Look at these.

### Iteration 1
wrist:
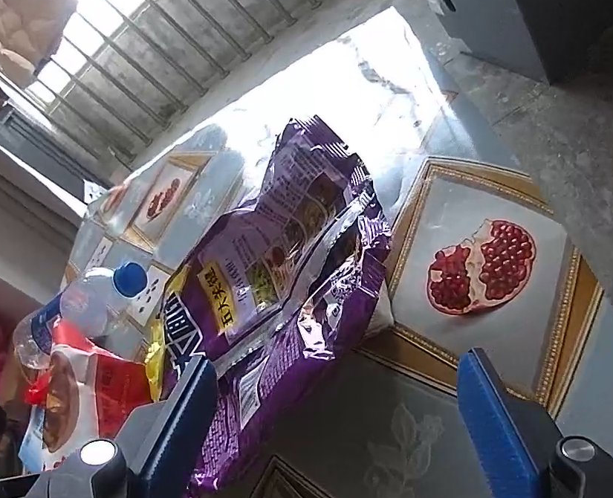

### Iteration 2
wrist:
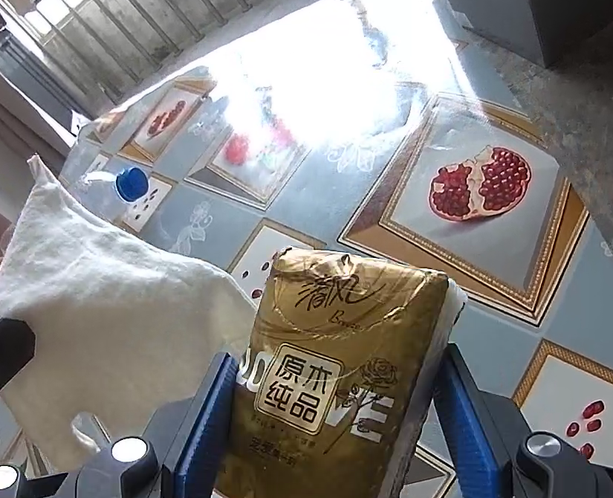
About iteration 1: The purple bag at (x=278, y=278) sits 25.1 centimetres from the camera.
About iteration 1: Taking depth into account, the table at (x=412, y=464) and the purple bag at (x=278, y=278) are 12.0 centimetres apart.
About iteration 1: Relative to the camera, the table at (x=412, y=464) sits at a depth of 19.1 centimetres.
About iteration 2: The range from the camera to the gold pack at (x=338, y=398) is 10.1 centimetres.
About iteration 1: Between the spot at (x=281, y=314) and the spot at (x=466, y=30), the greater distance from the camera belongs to the spot at (x=466, y=30).
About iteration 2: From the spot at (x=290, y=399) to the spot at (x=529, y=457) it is 5.7 centimetres.
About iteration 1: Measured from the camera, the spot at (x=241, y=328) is 25.7 centimetres away.
